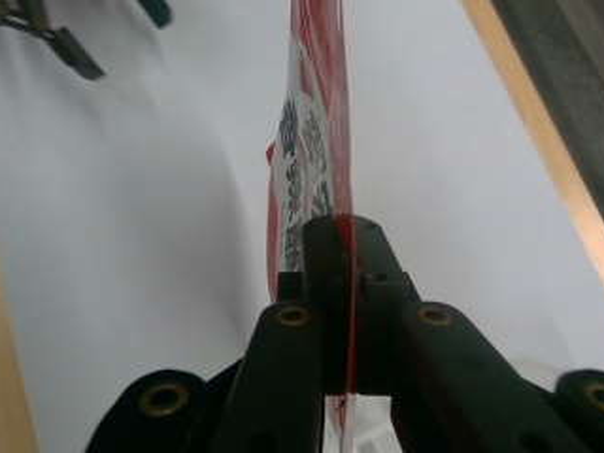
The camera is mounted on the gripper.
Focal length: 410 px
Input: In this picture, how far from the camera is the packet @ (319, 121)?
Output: 10.5 cm.
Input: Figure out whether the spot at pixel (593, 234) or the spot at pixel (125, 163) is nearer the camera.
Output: The spot at pixel (125, 163).
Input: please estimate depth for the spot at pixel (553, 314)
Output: 38.6 cm.
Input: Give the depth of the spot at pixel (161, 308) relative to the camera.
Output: 31.2 cm.
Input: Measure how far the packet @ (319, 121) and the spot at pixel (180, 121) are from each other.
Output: 27.6 cm.
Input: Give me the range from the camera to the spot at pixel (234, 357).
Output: 31.5 cm.
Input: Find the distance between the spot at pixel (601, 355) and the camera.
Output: 38.8 cm.
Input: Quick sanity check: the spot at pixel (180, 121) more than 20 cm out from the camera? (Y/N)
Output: Y.
